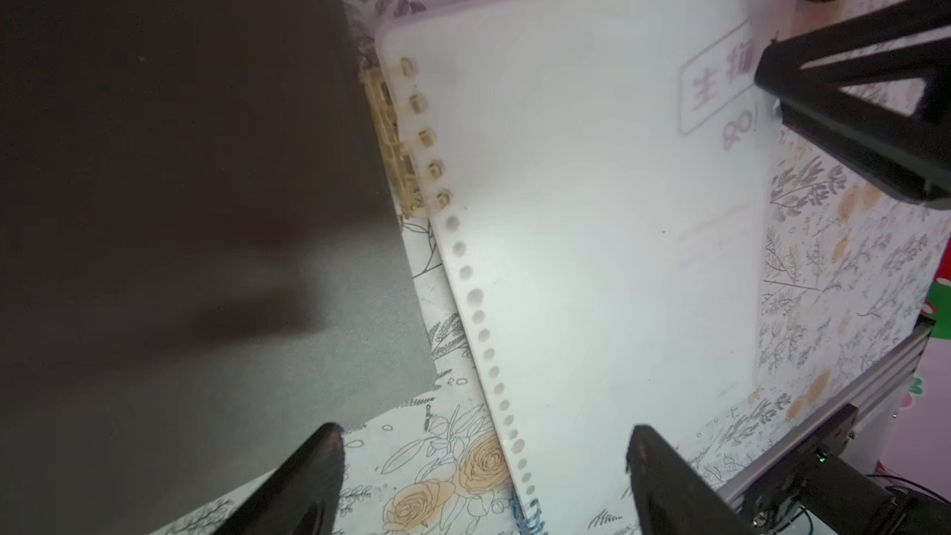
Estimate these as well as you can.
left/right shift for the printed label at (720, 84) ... Right 10.8 cm.
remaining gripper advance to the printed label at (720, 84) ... 12.2 cm.
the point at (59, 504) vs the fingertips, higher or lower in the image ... Lower.
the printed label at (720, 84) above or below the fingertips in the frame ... Above.
